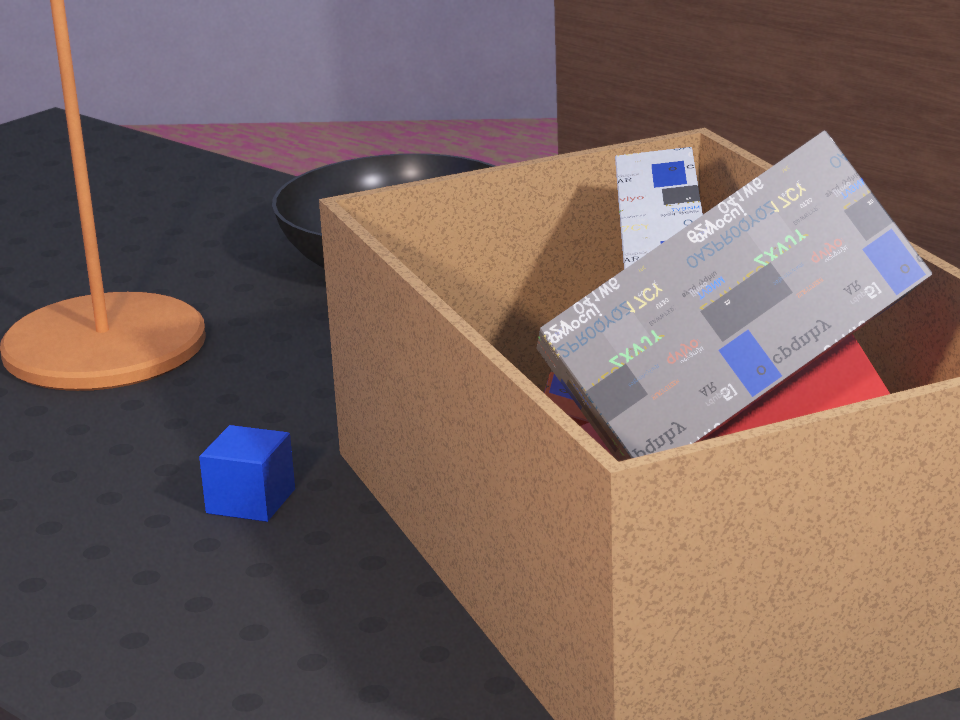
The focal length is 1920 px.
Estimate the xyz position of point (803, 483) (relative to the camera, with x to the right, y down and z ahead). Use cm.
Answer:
(14.5, 5.5, 86.2)

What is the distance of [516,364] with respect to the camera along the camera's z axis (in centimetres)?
122.5

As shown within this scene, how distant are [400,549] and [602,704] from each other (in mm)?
245

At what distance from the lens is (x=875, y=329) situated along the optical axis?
107.2cm

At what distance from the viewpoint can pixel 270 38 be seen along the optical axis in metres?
3.815

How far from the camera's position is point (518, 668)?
3.206ft

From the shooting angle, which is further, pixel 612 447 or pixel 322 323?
pixel 322 323

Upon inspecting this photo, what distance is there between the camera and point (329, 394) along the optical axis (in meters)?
1.283

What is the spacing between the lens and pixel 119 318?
1378 mm

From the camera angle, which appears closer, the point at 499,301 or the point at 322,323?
the point at 499,301

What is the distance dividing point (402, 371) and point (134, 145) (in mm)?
799

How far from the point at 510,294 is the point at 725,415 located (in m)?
0.307

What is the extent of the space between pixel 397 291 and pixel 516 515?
0.533ft

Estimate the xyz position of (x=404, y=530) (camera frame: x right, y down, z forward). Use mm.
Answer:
(-44, 99, 1112)

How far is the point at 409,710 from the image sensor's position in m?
0.956

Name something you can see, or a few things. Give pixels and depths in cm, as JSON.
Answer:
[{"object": "box", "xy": [732, 304], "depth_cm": 92.9}]

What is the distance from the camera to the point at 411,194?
1.149 metres

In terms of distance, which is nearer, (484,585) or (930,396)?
(930,396)
